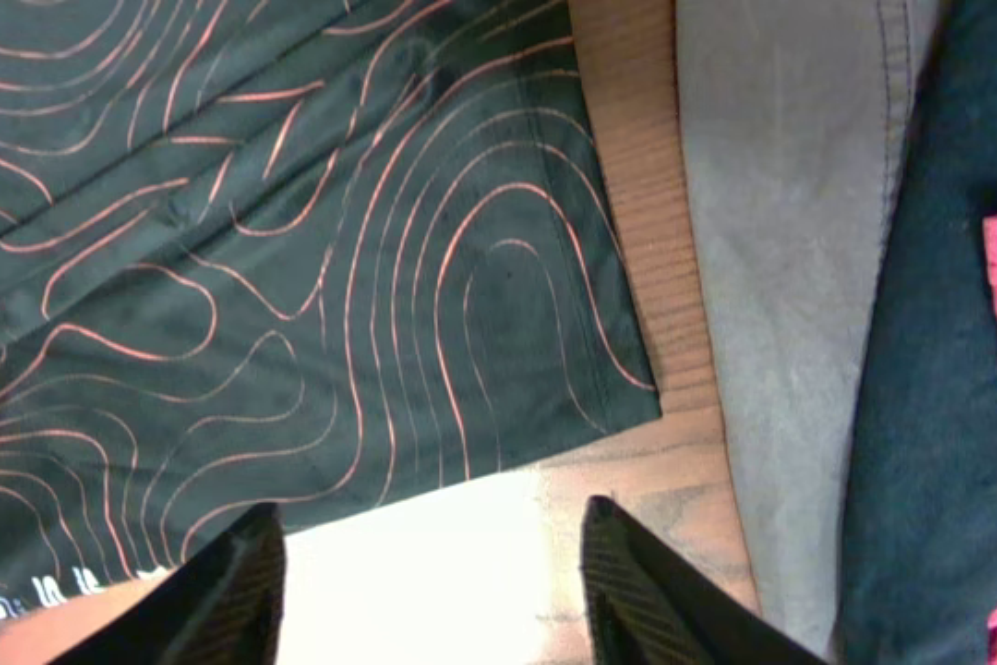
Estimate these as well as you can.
Counting only the direction the gripper points, the black fabric @ (933, 564) is ahead of the jaw tips by 59 mm.
The lateral move that lines the hand up with the grey garment @ (796, 65) is 112 mm right.
The lateral offset of the black fabric @ (933, 564) from the gripper fingertips is 147 mm right.
Along the tool axis, the grey garment @ (796, 65) sits beyond the tool tip by 127 mm.
